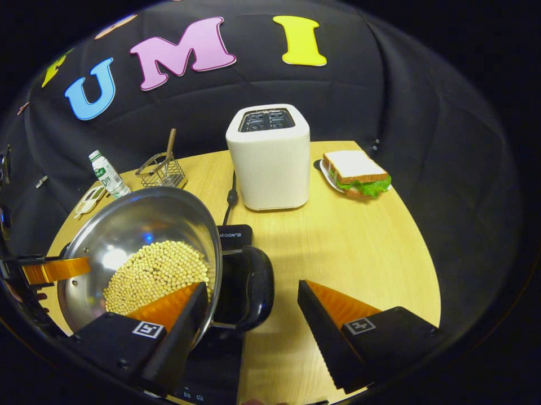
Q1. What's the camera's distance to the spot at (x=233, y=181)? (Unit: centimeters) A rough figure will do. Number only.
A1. 41

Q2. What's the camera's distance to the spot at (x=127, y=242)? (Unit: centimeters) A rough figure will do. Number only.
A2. 21

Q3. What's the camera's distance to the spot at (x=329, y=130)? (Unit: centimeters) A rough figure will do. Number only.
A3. 66

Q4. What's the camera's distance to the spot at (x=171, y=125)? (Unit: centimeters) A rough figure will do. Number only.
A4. 57

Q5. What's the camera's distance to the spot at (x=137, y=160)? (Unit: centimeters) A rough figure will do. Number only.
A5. 65

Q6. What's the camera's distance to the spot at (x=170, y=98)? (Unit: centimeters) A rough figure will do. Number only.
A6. 48

